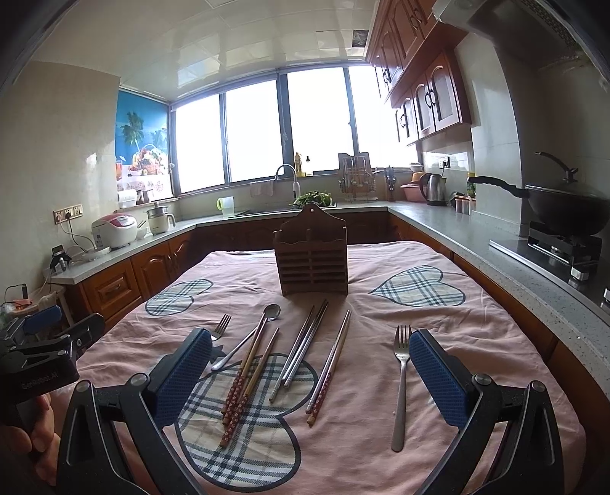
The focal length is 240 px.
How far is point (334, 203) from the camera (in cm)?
183.1
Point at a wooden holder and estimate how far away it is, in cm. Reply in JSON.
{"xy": [312, 263], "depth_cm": 46.8}
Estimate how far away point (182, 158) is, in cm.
221.2
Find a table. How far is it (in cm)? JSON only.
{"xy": [477, 343], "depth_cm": 25.3}
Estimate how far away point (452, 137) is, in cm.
109.4
